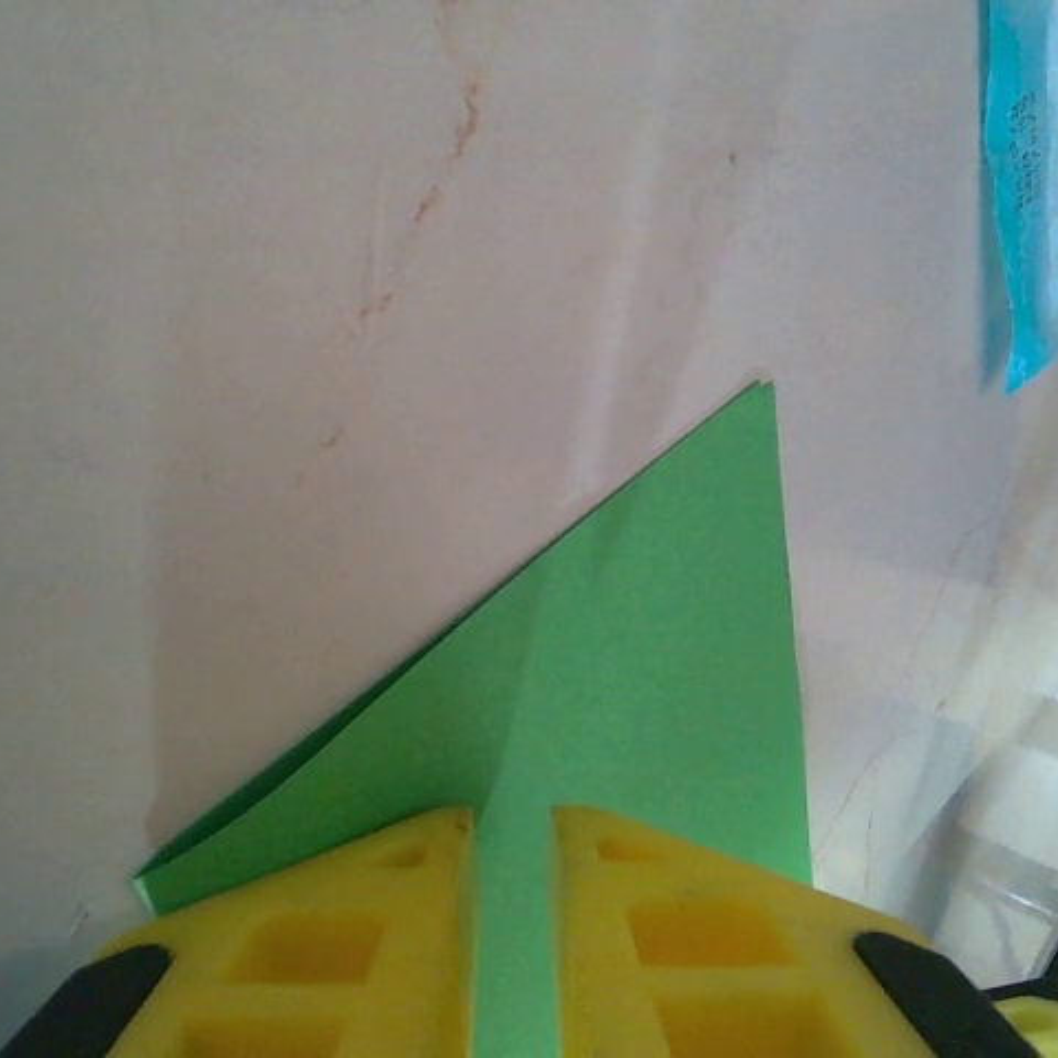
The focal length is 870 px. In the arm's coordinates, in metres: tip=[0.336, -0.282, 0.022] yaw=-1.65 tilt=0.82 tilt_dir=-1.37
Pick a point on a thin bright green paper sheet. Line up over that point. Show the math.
Thin bright green paper sheet: at (622, 682)
Where the gripper would land: (480, 833)
Gap right in the picture ≈ 0.024 m
Gap up in the picture ≈ 0.010 m
Picture right, in the arm's axes = (cos(yaw), sin(yaw)) = (cos(-1.65), sin(-1.65)) = (-0.079, -0.997)
Picture up, in the arm's axes = (-sin(yaw), cos(yaw)) = (0.997, -0.079)
Move = gap right * picture right + gap up * picture up = 0.024 * (-0.079, -0.997) + 0.010 * (0.997, -0.079) = (0.008, -0.025) m
New position = tip + move = (0.336, -0.282) + (0.008, -0.025) = (0.344, -0.307) m
Distance to move = sqrt(0.008^2 + (-0.025)^2) = 0.026 m
Lined up to begin with (within 0.02 m)? 0.026 >= 0.02, so no
